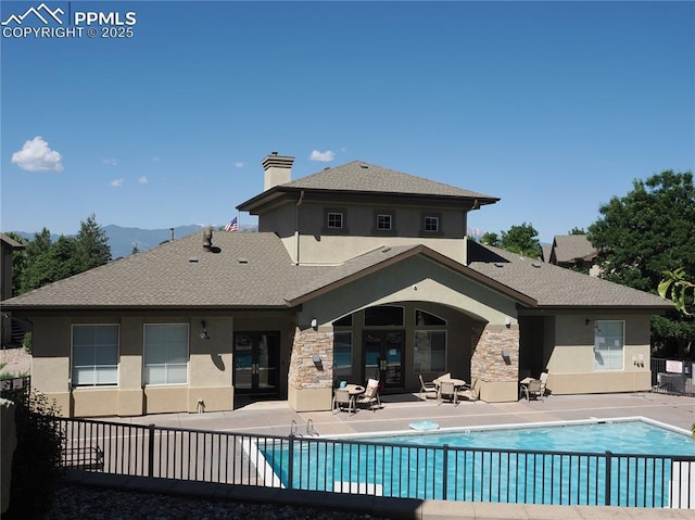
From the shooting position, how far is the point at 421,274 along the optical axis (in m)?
22.0

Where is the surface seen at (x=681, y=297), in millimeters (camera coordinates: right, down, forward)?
(2489, 283, 4770)

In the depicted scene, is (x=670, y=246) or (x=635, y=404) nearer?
(x=635, y=404)

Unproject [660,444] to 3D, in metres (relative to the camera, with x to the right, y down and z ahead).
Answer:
(9.11, 5.37, 18.61)

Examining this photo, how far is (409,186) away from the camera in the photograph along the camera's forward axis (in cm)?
2492

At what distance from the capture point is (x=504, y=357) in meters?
22.9

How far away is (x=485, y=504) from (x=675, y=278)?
258 inches

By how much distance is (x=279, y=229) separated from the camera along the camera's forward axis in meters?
26.4

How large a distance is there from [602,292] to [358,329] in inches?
394

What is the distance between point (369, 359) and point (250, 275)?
219 inches

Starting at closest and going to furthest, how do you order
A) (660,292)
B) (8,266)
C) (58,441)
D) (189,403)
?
(660,292) → (58,441) → (189,403) → (8,266)

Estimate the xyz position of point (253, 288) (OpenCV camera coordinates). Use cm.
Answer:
(-320, 96, 2178)

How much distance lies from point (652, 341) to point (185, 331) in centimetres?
2494

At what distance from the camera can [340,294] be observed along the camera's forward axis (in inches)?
827

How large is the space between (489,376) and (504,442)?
199 inches

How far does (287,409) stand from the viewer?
20.9 metres

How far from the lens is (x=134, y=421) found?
19.2m

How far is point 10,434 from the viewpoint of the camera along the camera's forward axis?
7211 mm

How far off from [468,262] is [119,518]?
64.0 feet

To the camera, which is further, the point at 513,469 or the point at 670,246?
the point at 670,246

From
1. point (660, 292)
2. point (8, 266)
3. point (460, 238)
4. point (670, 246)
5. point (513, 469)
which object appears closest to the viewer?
point (660, 292)

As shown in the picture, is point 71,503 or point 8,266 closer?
point 71,503

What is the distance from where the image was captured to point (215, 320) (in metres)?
20.7
